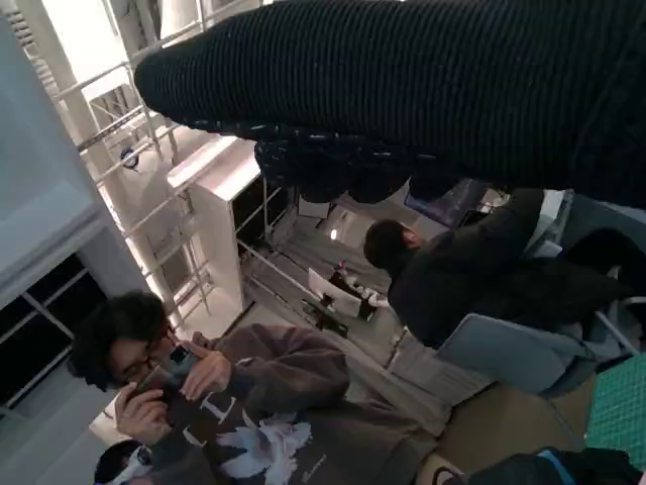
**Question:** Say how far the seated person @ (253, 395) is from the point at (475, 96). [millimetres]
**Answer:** It comes to 736 mm.

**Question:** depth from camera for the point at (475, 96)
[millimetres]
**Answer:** About 62 mm from the camera.

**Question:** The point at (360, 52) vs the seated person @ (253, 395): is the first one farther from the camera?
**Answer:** no

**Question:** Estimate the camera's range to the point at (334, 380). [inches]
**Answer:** The camera is 32.0 in from the point at (334, 380).

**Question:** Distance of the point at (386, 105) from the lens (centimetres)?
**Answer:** I'd say 6.8 cm.

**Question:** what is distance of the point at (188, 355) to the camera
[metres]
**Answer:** 0.698 m, roughly.

